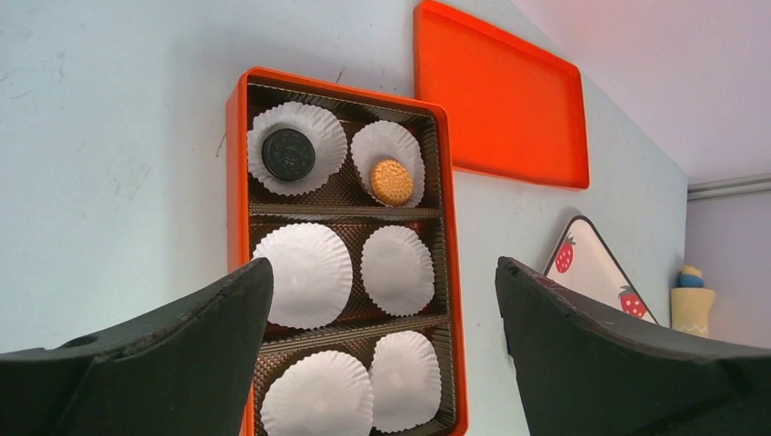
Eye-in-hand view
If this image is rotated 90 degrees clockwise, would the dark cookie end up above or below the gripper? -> Above
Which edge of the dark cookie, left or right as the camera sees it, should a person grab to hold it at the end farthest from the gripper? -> Left
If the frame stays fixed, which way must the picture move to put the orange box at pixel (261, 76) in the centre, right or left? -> Right
